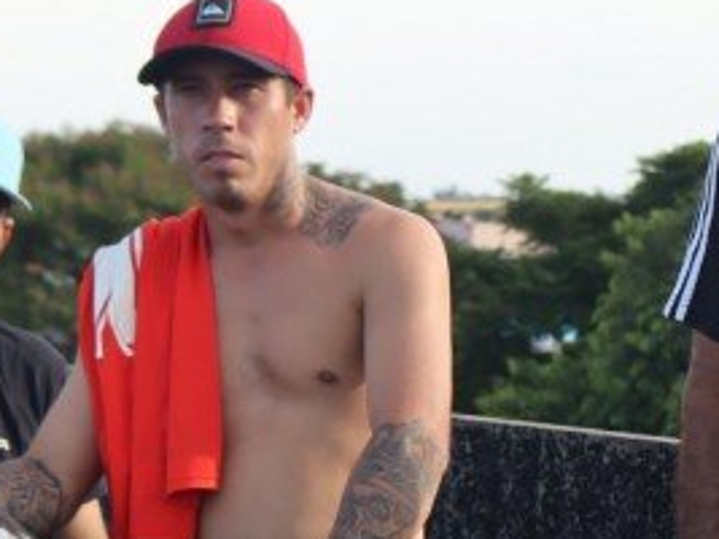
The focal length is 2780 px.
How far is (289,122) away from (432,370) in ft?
1.56

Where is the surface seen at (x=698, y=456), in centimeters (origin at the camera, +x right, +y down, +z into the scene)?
(50, 28, 408)

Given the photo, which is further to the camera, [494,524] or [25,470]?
[494,524]

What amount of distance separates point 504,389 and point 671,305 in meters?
7.51

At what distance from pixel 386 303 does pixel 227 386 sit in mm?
290

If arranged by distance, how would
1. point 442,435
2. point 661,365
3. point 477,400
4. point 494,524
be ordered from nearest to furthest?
point 442,435
point 494,524
point 661,365
point 477,400

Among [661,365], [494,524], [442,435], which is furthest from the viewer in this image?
[661,365]

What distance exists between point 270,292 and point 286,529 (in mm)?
360

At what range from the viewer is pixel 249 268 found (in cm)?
431

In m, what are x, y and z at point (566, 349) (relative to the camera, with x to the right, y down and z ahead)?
(0.91, 0.35, 12.17)

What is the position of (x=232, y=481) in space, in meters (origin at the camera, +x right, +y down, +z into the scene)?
(-0.19, 0.32, 4.24)

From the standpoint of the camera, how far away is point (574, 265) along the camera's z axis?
14278mm

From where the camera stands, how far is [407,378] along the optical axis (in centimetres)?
407

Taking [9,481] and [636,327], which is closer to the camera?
[9,481]

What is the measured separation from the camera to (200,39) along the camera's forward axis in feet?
13.6

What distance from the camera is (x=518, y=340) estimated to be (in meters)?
14.1

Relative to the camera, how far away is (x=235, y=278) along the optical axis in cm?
430

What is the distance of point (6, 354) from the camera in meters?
5.65

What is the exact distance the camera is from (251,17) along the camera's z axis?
4.18 meters

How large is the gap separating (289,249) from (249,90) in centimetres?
26

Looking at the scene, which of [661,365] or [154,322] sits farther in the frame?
[661,365]

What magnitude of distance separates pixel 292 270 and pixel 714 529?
76cm

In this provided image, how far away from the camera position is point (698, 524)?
4076 mm
